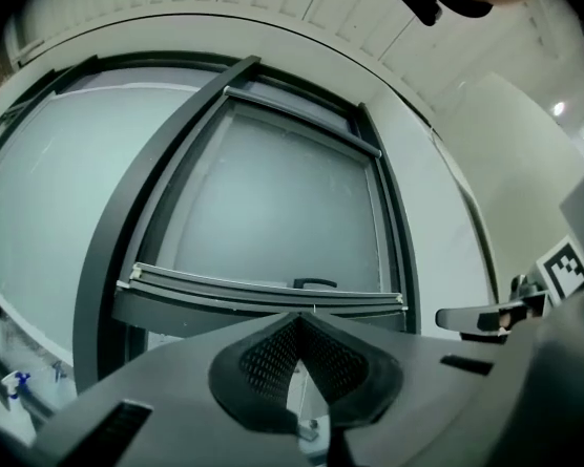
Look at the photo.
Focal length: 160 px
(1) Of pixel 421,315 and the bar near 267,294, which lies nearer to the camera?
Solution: The bar near 267,294
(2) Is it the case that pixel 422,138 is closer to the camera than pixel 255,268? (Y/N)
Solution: N
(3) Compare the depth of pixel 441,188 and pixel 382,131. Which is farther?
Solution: Pixel 382,131
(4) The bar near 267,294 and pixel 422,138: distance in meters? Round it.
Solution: ~0.91 m
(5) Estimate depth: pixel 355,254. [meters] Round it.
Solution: ~0.57 m
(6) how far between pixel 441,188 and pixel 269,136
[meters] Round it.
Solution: ~0.73 m
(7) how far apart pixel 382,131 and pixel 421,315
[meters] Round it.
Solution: ~1.04 m
